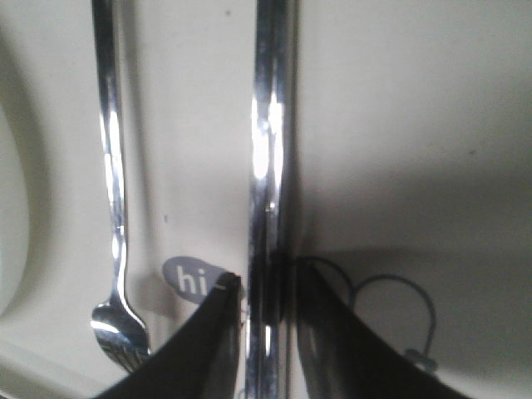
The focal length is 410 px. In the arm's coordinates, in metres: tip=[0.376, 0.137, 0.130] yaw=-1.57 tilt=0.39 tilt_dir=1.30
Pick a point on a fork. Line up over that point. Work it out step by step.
Fork: at (120, 332)
Going straight down, the gripper lands at: (281, 291)
Error right in the image ≈ -0.056 m
Error up in the image ≈ -0.021 m
Image right, in the arm's axes = (cos(yaw), sin(yaw)) = (cos(-1.57), sin(-1.57)) = (0.001, -1.000)
Image up, in the arm's axes = (-sin(yaw), cos(yaw)) = (1.000, 0.001)
Move = error right * image right + error up * image up = -0.056 * (0.001, -1.000) + (-0.021) * (1.000, 0.001) = (-0.021, 0.056) m
New position = tip + move = (0.376, 0.137) + (-0.021, 0.056) = (0.355, 0.193) m
Distance to move = sqrt((-0.021)^2 + 0.056^2) = 0.060 m
Lined up before moving (within 0.02 m)? 0.060 >= 0.02, so no
